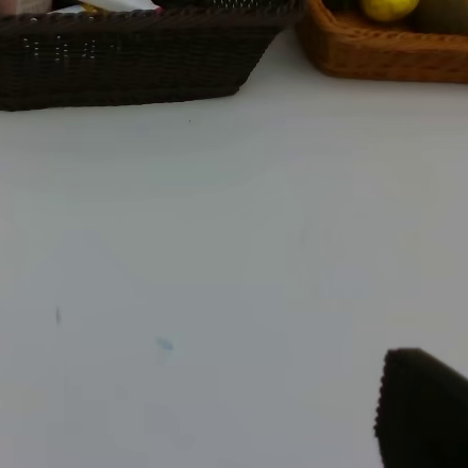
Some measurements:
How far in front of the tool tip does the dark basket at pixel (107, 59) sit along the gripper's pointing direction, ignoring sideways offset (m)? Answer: 0.410 m
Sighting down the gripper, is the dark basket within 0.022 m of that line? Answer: no
